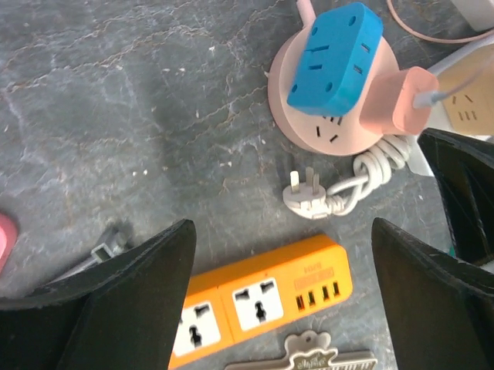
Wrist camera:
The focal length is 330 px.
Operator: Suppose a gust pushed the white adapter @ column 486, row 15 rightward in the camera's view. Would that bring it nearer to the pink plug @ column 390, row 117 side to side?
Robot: No.
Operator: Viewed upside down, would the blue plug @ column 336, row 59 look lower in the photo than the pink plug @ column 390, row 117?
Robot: Yes.
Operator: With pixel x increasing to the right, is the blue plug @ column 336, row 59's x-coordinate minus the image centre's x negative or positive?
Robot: Positive.
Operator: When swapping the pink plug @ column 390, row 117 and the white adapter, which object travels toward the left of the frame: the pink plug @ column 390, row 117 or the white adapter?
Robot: The white adapter.
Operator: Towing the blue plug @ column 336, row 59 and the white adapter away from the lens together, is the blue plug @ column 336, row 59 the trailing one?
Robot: Yes.
